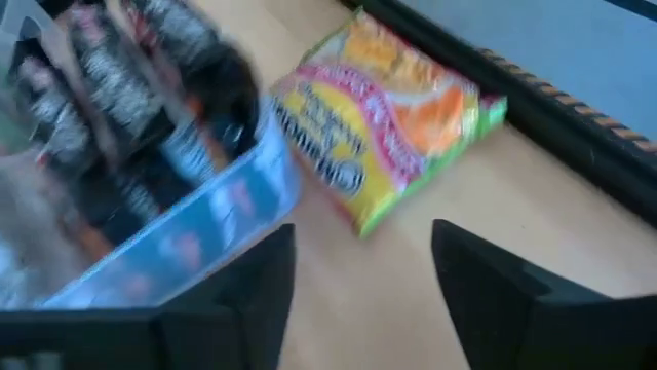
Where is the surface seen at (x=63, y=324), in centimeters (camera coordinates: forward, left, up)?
(3.6, 2.9, -1.5)

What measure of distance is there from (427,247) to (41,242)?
0.29 metres

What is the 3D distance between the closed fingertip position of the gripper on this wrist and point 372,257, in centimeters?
9.8

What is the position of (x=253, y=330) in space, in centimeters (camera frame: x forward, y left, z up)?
(6.6, 1.5, -2.9)

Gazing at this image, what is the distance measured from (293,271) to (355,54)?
0.582 feet

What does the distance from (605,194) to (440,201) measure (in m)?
0.09

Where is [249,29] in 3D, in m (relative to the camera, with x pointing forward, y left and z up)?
(0.319, 0.076, 0.150)

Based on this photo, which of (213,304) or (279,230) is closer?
(213,304)

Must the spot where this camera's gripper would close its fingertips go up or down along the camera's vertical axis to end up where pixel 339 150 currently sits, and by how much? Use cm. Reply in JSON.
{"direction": "up", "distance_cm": 4.0}

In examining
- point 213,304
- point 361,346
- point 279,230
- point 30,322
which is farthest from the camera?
point 361,346

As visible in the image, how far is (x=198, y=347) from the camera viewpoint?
0.04 m

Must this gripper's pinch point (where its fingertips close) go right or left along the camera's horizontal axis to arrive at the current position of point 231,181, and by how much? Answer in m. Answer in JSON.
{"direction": "left", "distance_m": 0.057}

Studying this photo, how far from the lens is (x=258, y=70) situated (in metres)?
0.29

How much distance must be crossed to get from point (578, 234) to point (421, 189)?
0.09 metres

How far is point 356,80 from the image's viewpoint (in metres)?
0.22

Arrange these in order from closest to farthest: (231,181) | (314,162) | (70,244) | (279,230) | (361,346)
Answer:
1. (279,230)
2. (231,181)
3. (361,346)
4. (314,162)
5. (70,244)

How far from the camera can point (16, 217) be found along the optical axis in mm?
279

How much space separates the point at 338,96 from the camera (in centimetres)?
21.6

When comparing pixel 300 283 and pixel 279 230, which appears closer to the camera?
pixel 279 230

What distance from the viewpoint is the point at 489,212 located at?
199 millimetres

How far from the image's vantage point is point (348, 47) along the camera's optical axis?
236 mm

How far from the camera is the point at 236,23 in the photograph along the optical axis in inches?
12.86

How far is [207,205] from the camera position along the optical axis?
0.16 m

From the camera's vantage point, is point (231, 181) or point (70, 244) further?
point (70, 244)

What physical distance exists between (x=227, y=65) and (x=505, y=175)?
0.17 metres

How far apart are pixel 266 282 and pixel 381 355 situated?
134 millimetres

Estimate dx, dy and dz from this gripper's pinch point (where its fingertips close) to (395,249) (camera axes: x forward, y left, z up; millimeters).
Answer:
(92, -30, -20)
